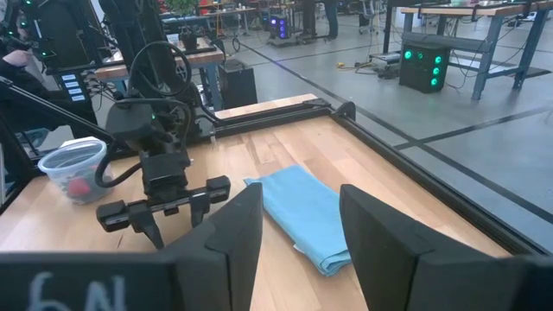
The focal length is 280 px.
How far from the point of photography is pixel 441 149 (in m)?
2.057

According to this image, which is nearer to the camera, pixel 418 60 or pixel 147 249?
pixel 147 249

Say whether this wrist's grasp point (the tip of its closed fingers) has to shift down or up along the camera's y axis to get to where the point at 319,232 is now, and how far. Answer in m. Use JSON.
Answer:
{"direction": "down", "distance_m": 0.085}

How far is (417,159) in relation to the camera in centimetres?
196.7

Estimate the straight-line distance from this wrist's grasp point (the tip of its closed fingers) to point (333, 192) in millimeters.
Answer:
358

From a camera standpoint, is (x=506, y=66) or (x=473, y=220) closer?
(x=473, y=220)

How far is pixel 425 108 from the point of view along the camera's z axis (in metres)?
2.709

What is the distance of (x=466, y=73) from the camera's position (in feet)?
10.378

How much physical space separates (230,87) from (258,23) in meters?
3.778

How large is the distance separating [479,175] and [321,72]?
2783 mm

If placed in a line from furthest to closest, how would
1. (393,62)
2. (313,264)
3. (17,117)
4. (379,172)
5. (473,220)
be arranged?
(393,62)
(17,117)
(379,172)
(473,220)
(313,264)

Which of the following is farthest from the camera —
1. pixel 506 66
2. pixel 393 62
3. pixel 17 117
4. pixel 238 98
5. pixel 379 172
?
pixel 393 62

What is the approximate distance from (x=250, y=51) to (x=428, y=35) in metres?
3.111

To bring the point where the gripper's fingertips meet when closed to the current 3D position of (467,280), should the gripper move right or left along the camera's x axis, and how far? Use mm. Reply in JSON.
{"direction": "right", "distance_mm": 21}

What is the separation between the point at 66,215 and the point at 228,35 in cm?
563.8

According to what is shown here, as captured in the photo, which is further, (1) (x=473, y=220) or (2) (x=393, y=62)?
(2) (x=393, y=62)

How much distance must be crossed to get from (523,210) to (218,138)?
5.425 ft

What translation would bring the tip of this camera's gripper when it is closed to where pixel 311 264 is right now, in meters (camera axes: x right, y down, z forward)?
(0.034, 0.118, 0.239)

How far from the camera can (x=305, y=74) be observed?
4115 millimetres

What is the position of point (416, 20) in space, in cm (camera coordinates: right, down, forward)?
(170.3, -161.8, 337.2)

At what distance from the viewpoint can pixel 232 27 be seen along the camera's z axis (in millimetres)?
5565

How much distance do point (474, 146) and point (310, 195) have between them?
210.7cm

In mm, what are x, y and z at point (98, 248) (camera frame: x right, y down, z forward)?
(-260, 138, 410)

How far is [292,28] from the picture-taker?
5.297m

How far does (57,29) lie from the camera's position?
1.761 metres

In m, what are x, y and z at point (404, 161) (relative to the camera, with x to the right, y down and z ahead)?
(0.231, 0.012, 0.502)

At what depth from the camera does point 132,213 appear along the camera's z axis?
0.374 meters
